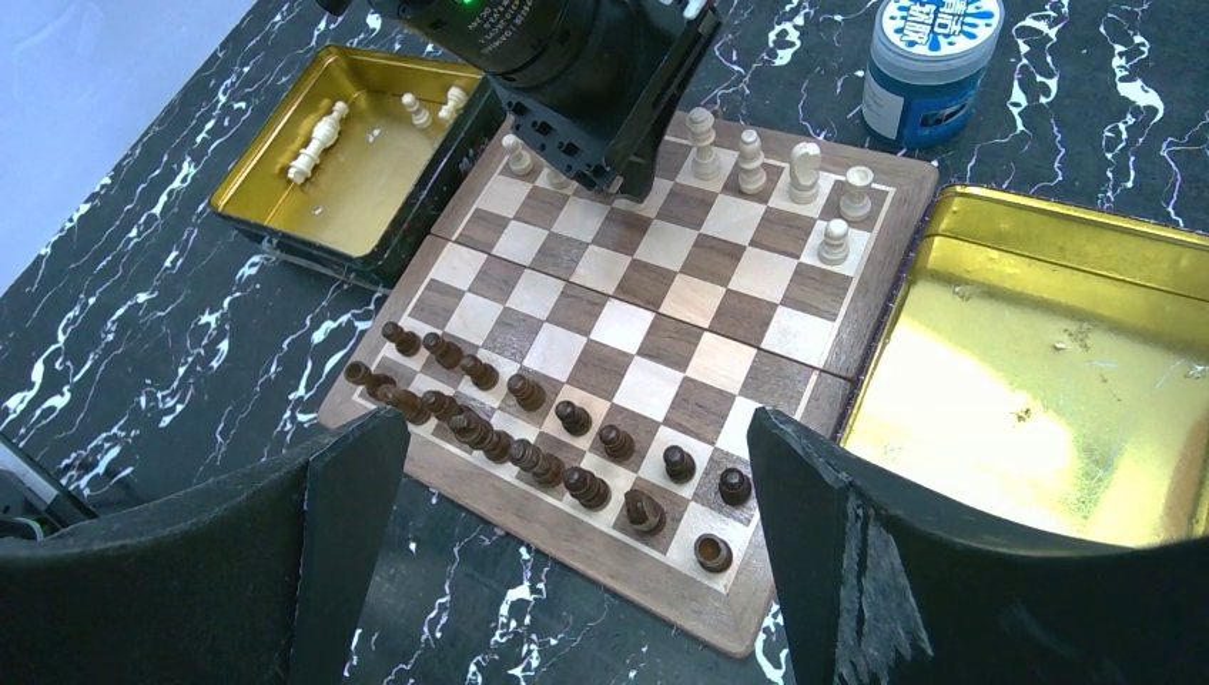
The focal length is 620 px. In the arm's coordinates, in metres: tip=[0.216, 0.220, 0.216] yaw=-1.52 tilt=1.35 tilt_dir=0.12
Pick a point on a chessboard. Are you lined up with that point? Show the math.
Chessboard: pixel (645, 328)
Spot straight below the gripper: (687, 540)
Gap right in the image ≈ -0.015 m
Gap up in the image ≈ 0.117 m
Image right, in the arm's axes = (cos(yaw), sin(yaw)) = (cos(-1.52), sin(-1.52)) = (0.051, -0.999)
Image up, in the arm's axes = (-sin(yaw), cos(yaw)) = (0.999, 0.051)
Move = gap right * image right + gap up * image up = -0.015 * (0.051, -0.999) + 0.117 * (0.999, 0.051) = (0.116, 0.021) m
Goal = tip + move = (0.216, 0.220) + (0.116, 0.021) = (0.332, 0.241) m
Length of the move = sqrt(0.116^2 + 0.021^2) = 0.118 m
Lined up (within 0.02 m)? 0.118 >= 0.02, so no
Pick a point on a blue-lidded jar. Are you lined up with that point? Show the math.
Blue-lidded jar: pixel (931, 60)
Spot straight below the gripper: (687, 540)
Gap right in the image ≈ 0.156 m
Gap up in the image ≈ 0.231 m
Image right, in the arm's axes = (cos(yaw), sin(yaw)) = (cos(-1.52), sin(-1.52)) = (0.051, -0.999)
Image up, in the arm's axes = (-sin(yaw), cos(yaw)) = (0.999, 0.051)
Move = gap right * image right + gap up * image up = 0.156 * (0.051, -0.999) + 0.231 * (0.999, 0.051) = (0.239, -0.144) m
Goal = tip + move = (0.216, 0.220) + (0.239, -0.144) = (0.455, 0.076) m
Length of the move = sqrt(0.239^2 + (-0.144)^2) = 0.279 m
Lined up (within 0.02 m)? 0.279 >= 0.02, so no
